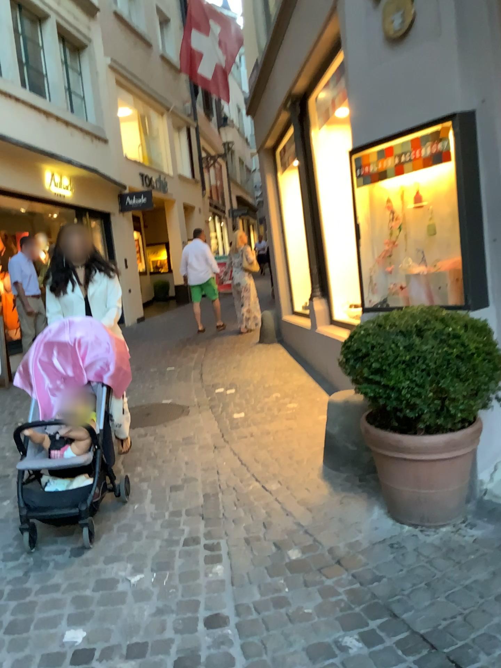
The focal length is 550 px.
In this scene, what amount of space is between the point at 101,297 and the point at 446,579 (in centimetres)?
251

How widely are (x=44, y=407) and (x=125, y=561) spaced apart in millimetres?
987

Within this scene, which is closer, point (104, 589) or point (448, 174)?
point (104, 589)

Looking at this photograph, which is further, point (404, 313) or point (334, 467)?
point (334, 467)

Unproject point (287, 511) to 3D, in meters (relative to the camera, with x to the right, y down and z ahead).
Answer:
(0.20, 0.97, 2.91)

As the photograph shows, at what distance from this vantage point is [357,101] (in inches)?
128

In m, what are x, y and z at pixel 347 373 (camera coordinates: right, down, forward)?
(0.47, 0.22, 2.68)

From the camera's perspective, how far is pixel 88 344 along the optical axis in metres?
3.15

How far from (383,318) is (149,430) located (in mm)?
2508

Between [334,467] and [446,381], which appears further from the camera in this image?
[334,467]

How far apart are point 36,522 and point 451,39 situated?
319 cm

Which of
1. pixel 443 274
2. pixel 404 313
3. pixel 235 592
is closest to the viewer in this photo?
pixel 235 592

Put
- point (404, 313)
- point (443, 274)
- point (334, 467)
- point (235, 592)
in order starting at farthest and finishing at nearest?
point (334, 467), point (443, 274), point (404, 313), point (235, 592)

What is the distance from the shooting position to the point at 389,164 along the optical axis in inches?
121

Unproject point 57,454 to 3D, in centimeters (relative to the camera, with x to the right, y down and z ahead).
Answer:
(-97, 64, 281)

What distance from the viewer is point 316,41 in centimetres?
419

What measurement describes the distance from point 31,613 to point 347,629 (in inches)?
48.9

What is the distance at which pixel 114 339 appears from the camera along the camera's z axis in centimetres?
328

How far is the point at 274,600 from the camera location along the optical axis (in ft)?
7.13

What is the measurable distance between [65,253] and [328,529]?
2.35m

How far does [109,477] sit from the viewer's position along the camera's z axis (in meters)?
2.95

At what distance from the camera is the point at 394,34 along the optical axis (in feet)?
9.69

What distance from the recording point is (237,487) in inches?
129
